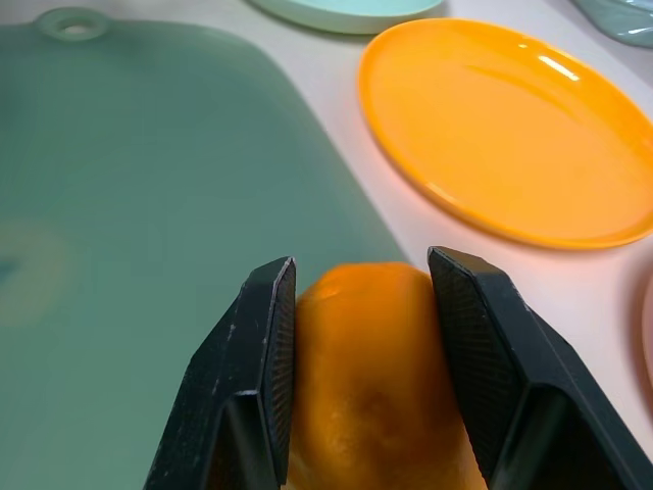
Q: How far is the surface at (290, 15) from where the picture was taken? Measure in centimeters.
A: 27.6 cm.
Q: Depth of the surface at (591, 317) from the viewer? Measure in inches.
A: 7.6 in.
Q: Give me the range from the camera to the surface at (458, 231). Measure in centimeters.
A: 20.9 cm.
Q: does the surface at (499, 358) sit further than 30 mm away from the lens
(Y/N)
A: Y.
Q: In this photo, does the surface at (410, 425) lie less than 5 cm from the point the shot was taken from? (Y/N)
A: N.
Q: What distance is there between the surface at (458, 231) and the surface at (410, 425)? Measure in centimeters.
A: 15.1 cm.
